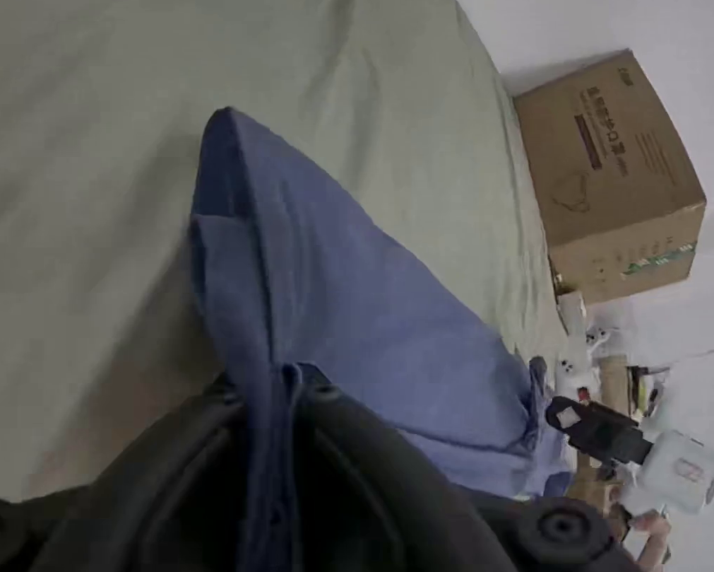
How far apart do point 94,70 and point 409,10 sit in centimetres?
47.2

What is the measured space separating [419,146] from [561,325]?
0.927 meters

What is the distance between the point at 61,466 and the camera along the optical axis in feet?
0.285

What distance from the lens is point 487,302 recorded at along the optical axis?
1.398ft

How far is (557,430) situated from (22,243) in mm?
484

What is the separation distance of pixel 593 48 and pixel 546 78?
0.205 m

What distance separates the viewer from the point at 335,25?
25.6 cm

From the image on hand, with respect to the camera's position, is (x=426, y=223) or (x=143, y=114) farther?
(x=426, y=223)

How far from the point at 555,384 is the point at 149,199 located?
37.73 inches

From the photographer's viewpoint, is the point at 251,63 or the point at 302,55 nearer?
the point at 251,63

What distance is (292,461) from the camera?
0.091m

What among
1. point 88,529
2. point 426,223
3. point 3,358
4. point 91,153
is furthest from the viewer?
point 426,223

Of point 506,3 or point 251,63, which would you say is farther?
point 506,3

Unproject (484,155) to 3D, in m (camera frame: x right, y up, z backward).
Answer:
(0.198, 0.185, -0.569)

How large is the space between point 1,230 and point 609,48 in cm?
154.0

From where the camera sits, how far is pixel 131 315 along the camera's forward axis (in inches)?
4.44

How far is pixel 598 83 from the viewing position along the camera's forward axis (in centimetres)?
108.2

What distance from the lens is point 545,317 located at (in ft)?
2.555

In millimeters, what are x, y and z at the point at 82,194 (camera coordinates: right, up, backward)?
(-84, 26, -101)

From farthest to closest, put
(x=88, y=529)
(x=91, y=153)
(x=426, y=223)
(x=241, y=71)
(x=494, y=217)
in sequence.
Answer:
1. (x=494, y=217)
2. (x=426, y=223)
3. (x=241, y=71)
4. (x=91, y=153)
5. (x=88, y=529)

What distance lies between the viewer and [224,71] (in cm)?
15.8

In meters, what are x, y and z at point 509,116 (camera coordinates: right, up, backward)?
(0.432, 0.432, -0.987)

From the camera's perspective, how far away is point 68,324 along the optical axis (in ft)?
0.312
